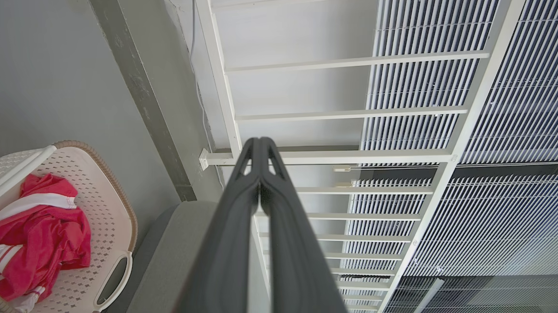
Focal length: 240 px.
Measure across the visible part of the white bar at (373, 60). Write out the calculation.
Real size ≈ 77.0 cm
Edges: (225, 70), (488, 53)
Size in the image = √((488 - 225)² + (70 - 53)²) = 264 px
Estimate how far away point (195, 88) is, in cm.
98.5
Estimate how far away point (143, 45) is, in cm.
64.7
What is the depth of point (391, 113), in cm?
78.0
